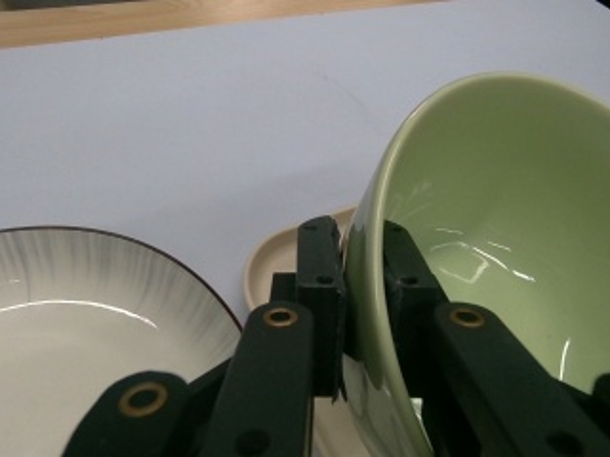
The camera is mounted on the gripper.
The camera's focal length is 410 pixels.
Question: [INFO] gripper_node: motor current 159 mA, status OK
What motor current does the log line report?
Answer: The log line reports a motor current of 159 mA.

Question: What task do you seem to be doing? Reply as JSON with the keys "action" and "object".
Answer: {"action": "gripping and moving", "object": "green bowl"}

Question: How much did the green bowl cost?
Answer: Can't tell from the photo.

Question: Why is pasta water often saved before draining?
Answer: Its starch helps thicken sauce.

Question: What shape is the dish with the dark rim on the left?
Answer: It looks round, with a curved rim.

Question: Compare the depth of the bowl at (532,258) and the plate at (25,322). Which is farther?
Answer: plate

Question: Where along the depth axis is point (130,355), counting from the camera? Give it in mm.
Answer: 172

